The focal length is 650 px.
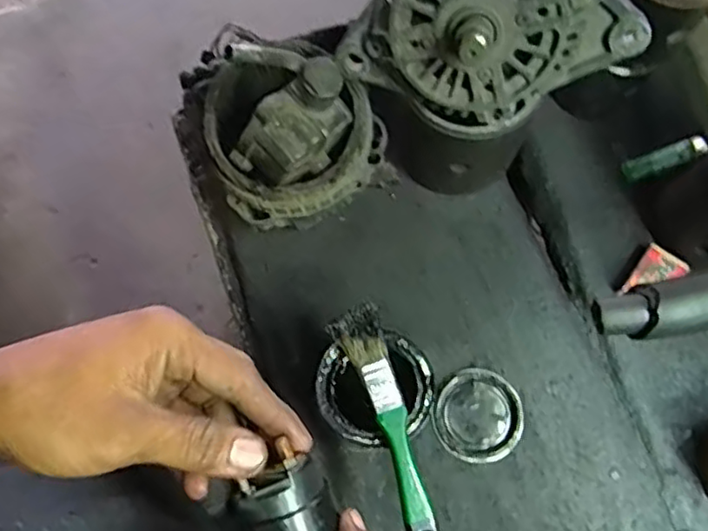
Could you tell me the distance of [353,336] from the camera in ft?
1.472

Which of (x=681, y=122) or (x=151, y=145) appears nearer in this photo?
(x=681, y=122)

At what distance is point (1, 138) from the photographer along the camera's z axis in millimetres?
1598

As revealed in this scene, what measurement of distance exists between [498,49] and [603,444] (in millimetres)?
335

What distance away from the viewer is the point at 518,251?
59.4cm

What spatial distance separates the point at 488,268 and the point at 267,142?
0.792 feet

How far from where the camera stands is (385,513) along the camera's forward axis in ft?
1.759

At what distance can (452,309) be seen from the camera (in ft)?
1.914

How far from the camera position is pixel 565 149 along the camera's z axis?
610 millimetres

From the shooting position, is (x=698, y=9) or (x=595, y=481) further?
(x=595, y=481)

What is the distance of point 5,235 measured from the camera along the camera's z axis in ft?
5.141

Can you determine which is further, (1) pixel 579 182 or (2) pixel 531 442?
(1) pixel 579 182

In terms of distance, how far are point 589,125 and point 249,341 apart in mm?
374

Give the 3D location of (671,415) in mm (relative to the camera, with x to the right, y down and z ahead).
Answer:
(268, 127, 543)

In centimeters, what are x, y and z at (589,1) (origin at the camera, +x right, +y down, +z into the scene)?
(14.3, -16.1, 40.1)

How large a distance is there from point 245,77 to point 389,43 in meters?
0.141

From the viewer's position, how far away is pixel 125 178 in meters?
1.681

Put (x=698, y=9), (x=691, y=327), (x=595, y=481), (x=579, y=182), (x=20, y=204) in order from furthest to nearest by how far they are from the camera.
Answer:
(x=20, y=204)
(x=579, y=182)
(x=595, y=481)
(x=698, y=9)
(x=691, y=327)

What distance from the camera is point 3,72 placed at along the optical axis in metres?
1.638

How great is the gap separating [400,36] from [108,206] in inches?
56.22

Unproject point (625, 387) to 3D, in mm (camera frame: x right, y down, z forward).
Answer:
(234, 105, 555)

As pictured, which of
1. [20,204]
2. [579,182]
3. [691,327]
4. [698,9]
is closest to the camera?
[691,327]

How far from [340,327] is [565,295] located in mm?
245
